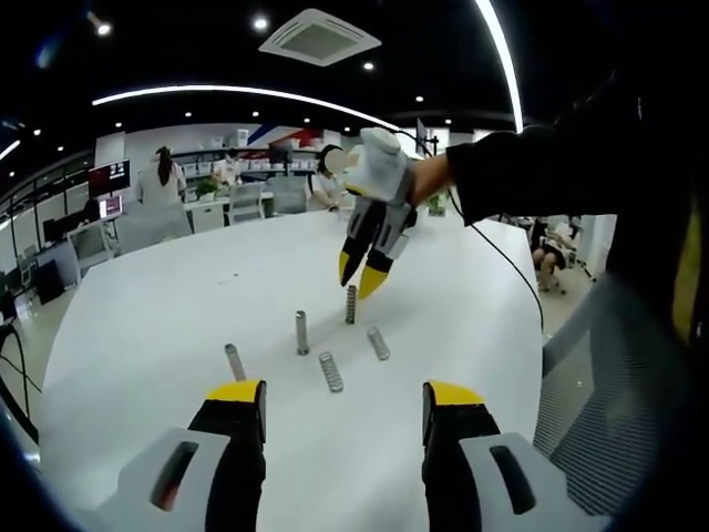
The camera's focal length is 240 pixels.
[request] Please determine how far apart the spot at pixel 229,254 and the spot at pixel 340,416 are.
A) 128.0 cm
B) 38.8 cm
C) 86.0 cm
D) 57.8 cm
[reply] D) 57.8 cm
[request] depth from camera for the spot at pixel 152,303
A) 127.8 cm
B) 34.4 cm
C) 66.3 cm
D) 246.3 cm
[reply] B) 34.4 cm
[request] What distance separates the spot at pixel 340,416 from the camera?
A) 19.3 cm
B) 39.6 cm
[reply] A) 19.3 cm
[request] Is the spot at pixel 245,226 more remote from the camera than the spot at pixel 373,132?
A) No
B) Yes
[reply] B) Yes
[request] depth of the spot at pixel 353,200
A) 165.7 cm
B) 100.8 cm
C) 61.3 cm
[reply] B) 100.8 cm
[request] Would the spot at pixel 316,245 be more than 110 cm from the camera in this shot?
A) No
B) Yes
[reply] A) No
[request] What's the depth to the spot at pixel 229,254?
A) 14.1 cm
B) 61.9 cm
C) 6.7 cm
D) 29.5 cm
[reply] B) 61.9 cm
[request] What's the length of the vector from the spot at pixel 245,226 to the spot at pixel 316,245?
A) 31.5 cm
B) 73.9 cm
C) 48.2 cm
[reply] C) 48.2 cm
